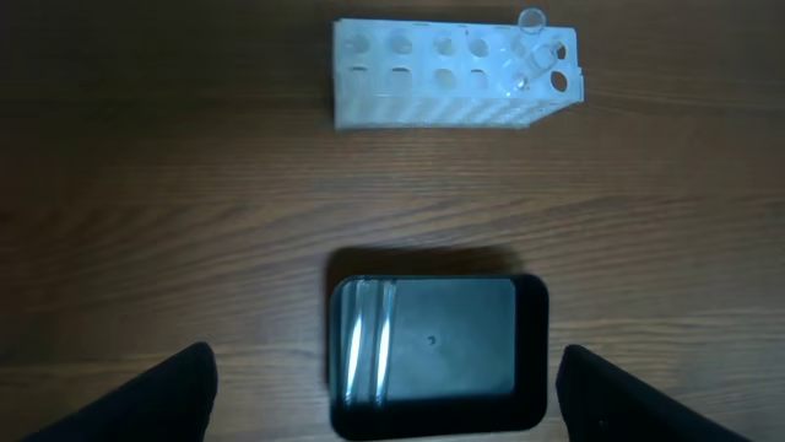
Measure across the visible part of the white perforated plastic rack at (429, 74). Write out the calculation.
Real size ≈ 17.7 cm
Edge pixels: (334, 73), (578, 66)
Size in the image = √((578 - 334)² + (73 - 66)²) = 244 px
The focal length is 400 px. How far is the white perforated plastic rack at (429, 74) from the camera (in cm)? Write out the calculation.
Distance from the camera = focal length · real size / size in the image = 400 · 17.7 / 244 = 29.0 cm
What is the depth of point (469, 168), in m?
0.369
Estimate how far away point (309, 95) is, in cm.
34.7
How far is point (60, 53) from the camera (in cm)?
31.7
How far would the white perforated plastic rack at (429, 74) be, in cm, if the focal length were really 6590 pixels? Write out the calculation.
Distance from the camera = focal length · real size / size in the image = 6590 · 17.7 / 244 = 478.0 cm
